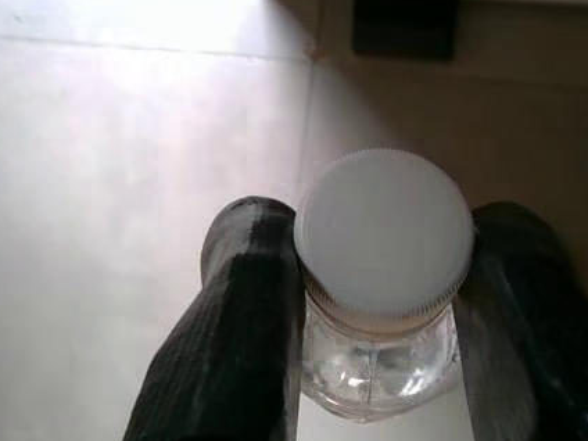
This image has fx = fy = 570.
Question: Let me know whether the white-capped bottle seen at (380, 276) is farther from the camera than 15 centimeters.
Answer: no

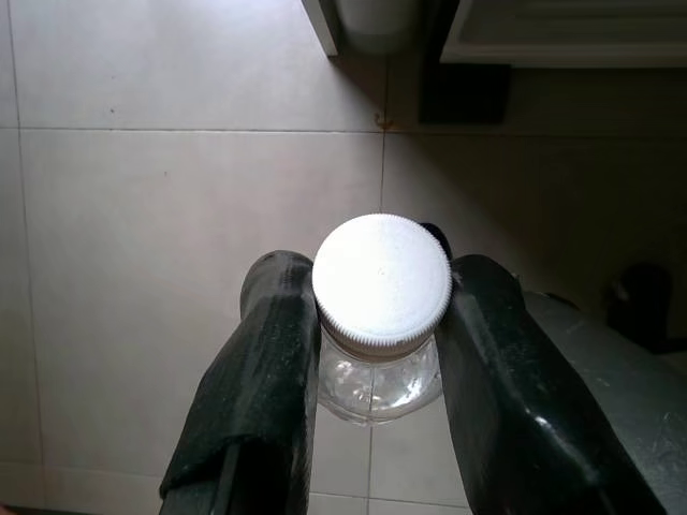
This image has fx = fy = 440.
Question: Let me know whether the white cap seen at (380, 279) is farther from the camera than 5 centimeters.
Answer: yes

